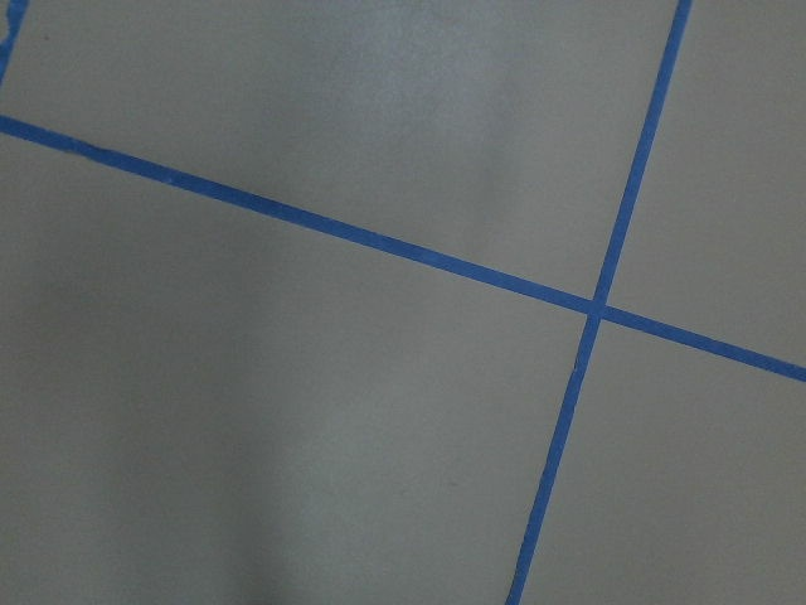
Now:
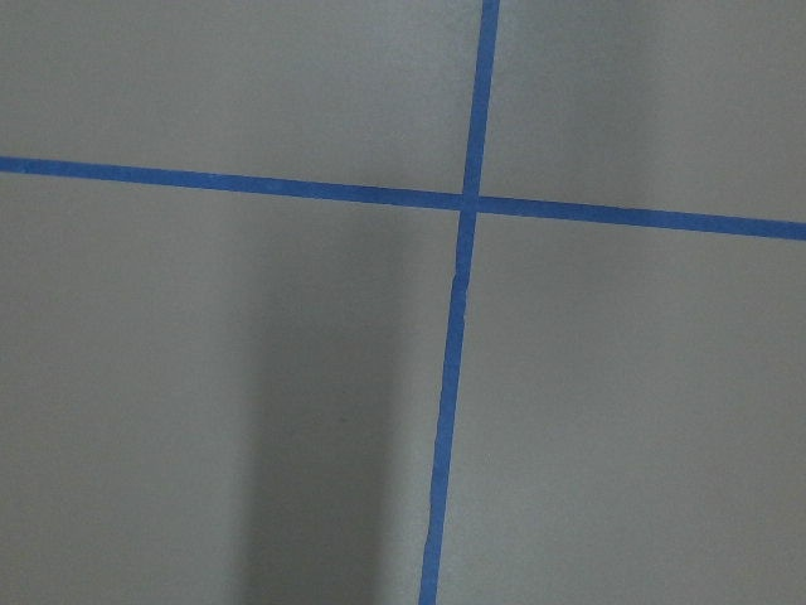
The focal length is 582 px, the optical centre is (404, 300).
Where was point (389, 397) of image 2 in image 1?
[498, 469]
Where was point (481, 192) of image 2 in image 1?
[608, 302]
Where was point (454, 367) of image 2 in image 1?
[557, 450]
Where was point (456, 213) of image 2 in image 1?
[584, 316]
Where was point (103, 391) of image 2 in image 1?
[220, 425]
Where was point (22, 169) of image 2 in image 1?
[169, 180]
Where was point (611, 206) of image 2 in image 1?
[703, 335]
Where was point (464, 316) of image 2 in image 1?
[573, 407]
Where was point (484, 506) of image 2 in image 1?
[559, 572]
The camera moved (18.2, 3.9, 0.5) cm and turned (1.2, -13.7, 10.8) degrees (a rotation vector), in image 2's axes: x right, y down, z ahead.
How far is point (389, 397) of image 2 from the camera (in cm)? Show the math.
Same point in image 1: (498, 469)
Lens distortion: small
Without the rotation = (498, 469) rotated by (-1.2, 13.7, -10.8) degrees = (685, 460)
Disparity in x = 685 − 389 = 296 px
Pixels from centre = 685 − 404 = 281 px
Depth = (focal length × move right − pixels from centre × move ahead) / disparity = (582 × 18.2 − 281 × 0.5) / 296 = (10592.4 − 140.5) / 296 = 10451.9 / 296 = 35.3 cm
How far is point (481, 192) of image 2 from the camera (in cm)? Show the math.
Same point in image 1: (608, 302)
Lens distortion: small
Without the rotation = (608, 302) rotated by (-1.2, 13.7, -10.8) degrees = (779, 258)
Disparity in x = 779 − 481 = 298 px
Pixels from centre = 779 − 404 = 375 px
Depth = (focal length × move right − pixels from centre × move ahead) / disparity = (582 × 18.2 − 375 × 0.5) / 298 = (10592.4 − 187.5) / 298 = 10404.9 / 298 = 34.9 cm
